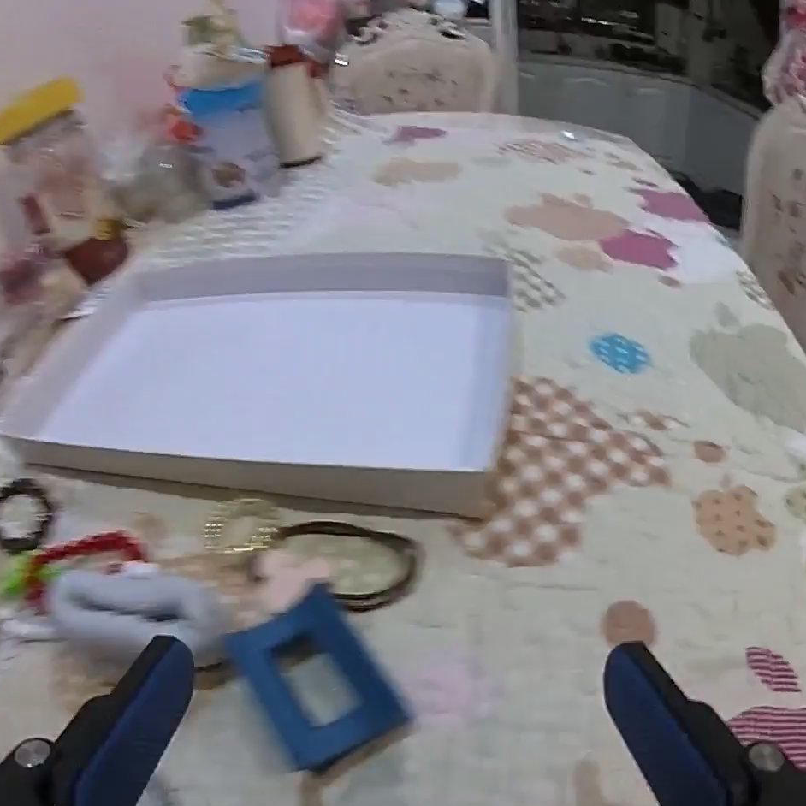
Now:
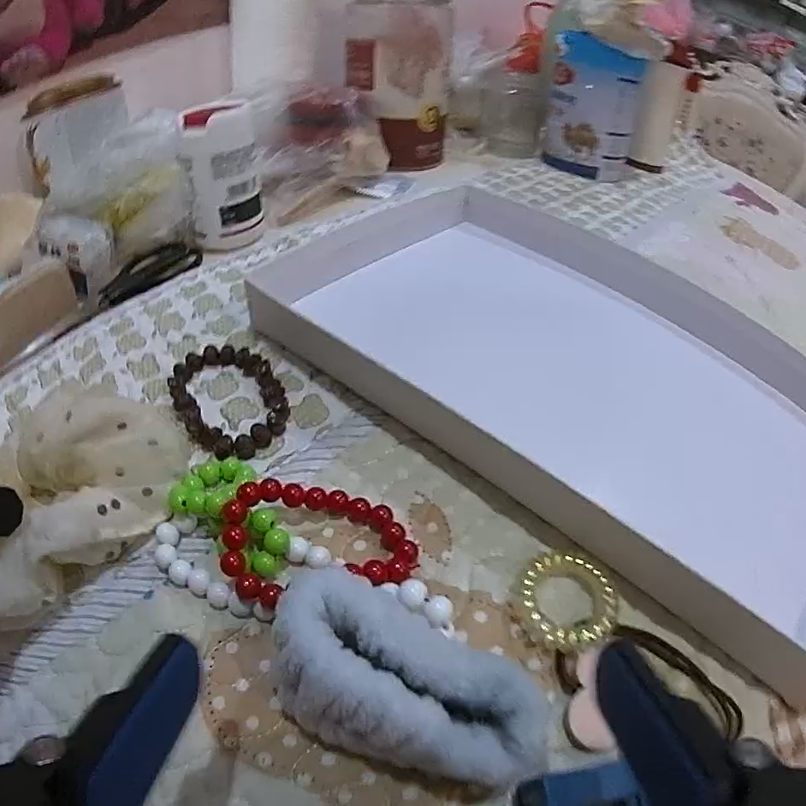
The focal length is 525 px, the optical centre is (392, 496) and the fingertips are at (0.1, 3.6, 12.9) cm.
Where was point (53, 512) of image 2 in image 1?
out of view
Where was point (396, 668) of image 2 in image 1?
[109, 606]
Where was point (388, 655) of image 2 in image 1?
[103, 601]
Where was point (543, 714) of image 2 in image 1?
[206, 596]
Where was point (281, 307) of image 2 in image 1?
[27, 441]
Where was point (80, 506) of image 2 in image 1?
out of view
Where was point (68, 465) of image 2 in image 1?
out of view
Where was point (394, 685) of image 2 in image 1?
[109, 615]
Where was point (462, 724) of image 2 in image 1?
[156, 622]
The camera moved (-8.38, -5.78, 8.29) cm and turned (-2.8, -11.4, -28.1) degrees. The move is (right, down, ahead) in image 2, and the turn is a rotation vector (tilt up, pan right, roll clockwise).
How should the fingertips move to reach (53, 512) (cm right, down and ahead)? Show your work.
In image 1: out of view, so can't triangulate
Depth by eye ≈ 16.7 cm
Right of the camera ≈ -12.7 cm
Down from the camera ≈ 0.6 cm
From the fingertips = (right, down, depth) − fingertips = (-12.7, 0.6, 16.7) − (0.1, 3.6, 12.9) = (-12.8, -3.0, 3.8) cm
Between the fingers? no
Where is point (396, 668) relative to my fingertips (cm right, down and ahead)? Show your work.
In image 1: (109, 606)
Lens distortion: large, but it has little effect on this depth
Corrected for the turn = (109, 606) rotated by (2.8, 11.4, 28.1) degrees = (219, 463)
Shift in y = 463 − 668 = -205 px
Pixels from centre = 463 − 496 = -33 px
Depth = (focal length × move down − pixels from centre × move ahead) ÷ shift = (525 × (-5.78) − (-33) × 8.29) ÷ (-205) = (-3034.5 − (-273.57)) ÷ (-205) = -2760.93 ÷ (-205) = 13.5 cm
Right of the camera ≈ 0.1 cm
Down from the camera ≈ 4.6 cm
From the fingertips = (right, down, depth) − fingertips = (0.1, 4.6, 13.5) − (0.1, 3.6, 12.9) = (0.0, 1.0, 0.6) cm
Between the fingers? maybe
